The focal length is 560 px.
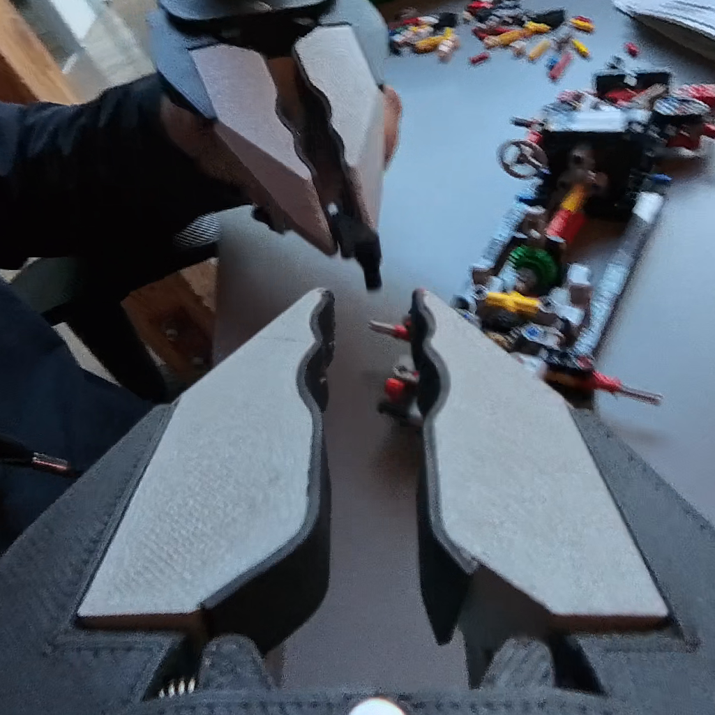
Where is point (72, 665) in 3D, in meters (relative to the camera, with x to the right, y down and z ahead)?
(-0.030, 0.032, 0.060)

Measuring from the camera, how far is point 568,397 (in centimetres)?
23.5

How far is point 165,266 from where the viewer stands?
456 mm

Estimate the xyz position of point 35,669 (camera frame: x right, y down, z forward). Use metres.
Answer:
(-0.033, 0.032, 0.060)

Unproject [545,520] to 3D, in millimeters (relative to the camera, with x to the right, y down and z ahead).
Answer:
(25, 22, 75)

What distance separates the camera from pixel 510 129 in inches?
14.72

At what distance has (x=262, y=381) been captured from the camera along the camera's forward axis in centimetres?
10.2

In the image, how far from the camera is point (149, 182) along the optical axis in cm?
39.0

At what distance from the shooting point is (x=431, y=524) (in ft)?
0.244

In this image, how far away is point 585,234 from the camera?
0.291 meters

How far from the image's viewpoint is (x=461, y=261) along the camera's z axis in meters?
0.312

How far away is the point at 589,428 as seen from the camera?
9.0cm
